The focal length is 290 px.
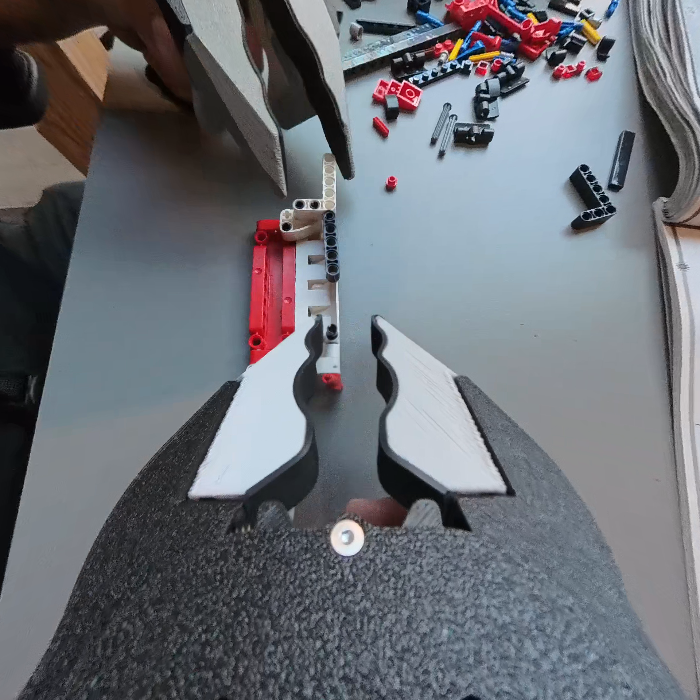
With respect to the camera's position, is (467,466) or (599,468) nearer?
(467,466)

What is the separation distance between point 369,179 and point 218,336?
0.139 meters

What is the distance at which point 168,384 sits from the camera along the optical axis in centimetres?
15.8

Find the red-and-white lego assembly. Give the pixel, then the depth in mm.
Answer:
(299, 280), 164 mm

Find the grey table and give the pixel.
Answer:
(492, 341)

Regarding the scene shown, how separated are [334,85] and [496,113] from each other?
0.404ft

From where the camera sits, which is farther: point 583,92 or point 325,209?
point 583,92

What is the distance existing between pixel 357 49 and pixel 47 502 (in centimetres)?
33.7

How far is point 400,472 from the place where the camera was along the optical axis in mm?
70

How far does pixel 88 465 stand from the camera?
14.7 centimetres

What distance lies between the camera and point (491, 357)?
161 millimetres

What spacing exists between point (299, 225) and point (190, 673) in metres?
0.172

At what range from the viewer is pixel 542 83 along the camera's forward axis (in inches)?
8.44

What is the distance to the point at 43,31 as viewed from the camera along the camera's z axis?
20.4 centimetres

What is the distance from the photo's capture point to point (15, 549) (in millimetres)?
137

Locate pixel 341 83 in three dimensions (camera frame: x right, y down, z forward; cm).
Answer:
(-0.5, -14.0, 15.5)

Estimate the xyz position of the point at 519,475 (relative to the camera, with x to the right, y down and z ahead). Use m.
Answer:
(0.038, 0.028, 0.067)

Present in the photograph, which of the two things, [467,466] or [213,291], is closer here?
[467,466]

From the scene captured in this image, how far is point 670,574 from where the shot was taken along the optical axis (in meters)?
0.133
